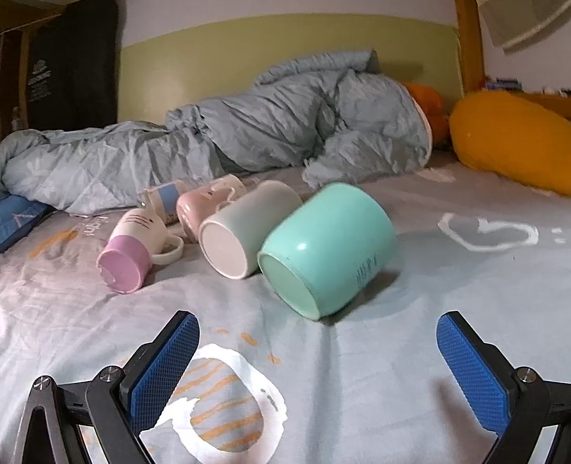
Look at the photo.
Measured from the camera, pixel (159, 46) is 84.8 centimeters away.
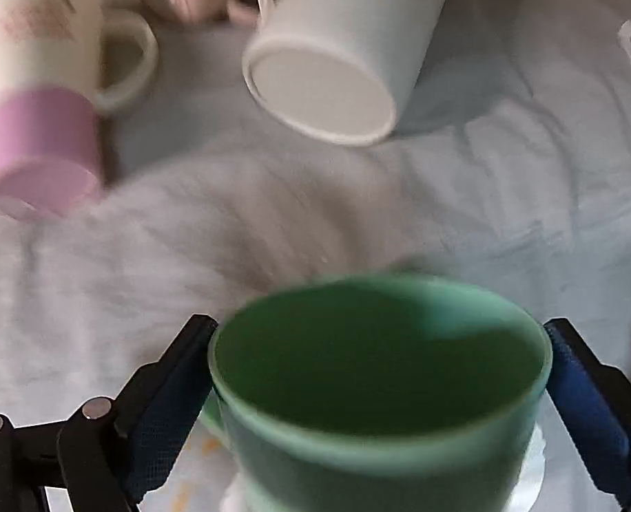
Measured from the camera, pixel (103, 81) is 19.4 centimeters away.
